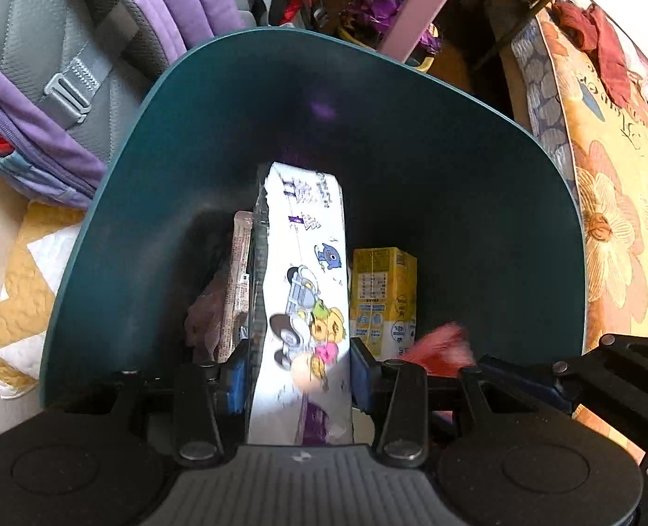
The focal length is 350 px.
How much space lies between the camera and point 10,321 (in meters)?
0.291

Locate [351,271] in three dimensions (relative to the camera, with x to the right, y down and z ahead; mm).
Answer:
(24, 7, 304)

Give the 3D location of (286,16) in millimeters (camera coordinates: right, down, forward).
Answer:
(-48, -356, 411)

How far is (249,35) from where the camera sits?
0.424ft

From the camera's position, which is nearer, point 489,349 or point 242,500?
point 242,500

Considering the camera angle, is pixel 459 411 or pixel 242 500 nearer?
pixel 242 500

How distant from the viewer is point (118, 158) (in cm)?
10.1

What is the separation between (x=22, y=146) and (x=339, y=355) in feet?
0.874

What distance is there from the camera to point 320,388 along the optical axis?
0.113 m

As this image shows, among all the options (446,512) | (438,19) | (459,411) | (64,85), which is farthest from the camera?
(438,19)

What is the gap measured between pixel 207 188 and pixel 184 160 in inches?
1.95

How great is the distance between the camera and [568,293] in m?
0.152

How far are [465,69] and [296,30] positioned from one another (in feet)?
4.239

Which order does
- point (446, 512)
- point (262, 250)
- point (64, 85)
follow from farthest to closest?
point (64, 85), point (262, 250), point (446, 512)

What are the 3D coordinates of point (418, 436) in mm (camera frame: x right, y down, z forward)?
(20, 35, 64)

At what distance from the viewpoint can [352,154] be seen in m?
0.211

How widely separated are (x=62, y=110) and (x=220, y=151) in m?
0.137

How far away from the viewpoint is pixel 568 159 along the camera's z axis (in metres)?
0.656

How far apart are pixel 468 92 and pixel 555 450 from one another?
1.308 m

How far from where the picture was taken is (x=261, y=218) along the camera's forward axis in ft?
0.434

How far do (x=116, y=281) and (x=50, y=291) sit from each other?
0.959 ft

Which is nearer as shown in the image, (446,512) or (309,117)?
(446,512)

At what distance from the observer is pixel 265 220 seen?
13.2 cm
